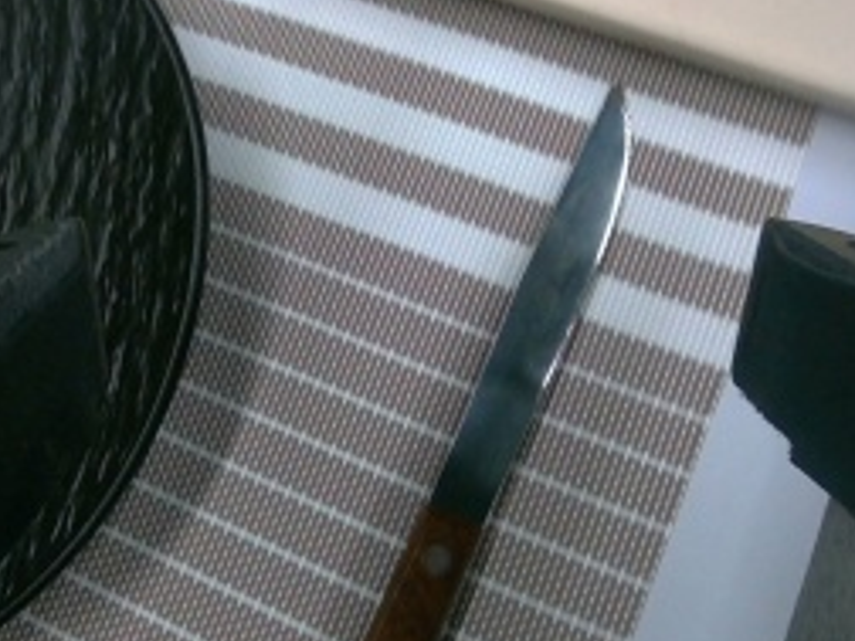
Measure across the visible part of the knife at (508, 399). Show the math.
Physical size: about 1.5 cm
Edges: (476, 385), (538, 413)
Apparent size = sqrt((538 - 476)^2 + (413 - 385)^2) = 68 px
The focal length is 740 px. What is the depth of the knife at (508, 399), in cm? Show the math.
Depth = focal length * physical size / apparent size = 740 * 1.5 / 68 = 16.3 cm
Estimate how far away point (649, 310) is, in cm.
16.9
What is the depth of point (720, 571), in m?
0.159
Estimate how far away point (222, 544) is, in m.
0.170
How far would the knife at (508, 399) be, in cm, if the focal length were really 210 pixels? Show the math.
Depth = focal length * physical size / apparent size = 210 * 1.5 / 68 = 4.6 cm
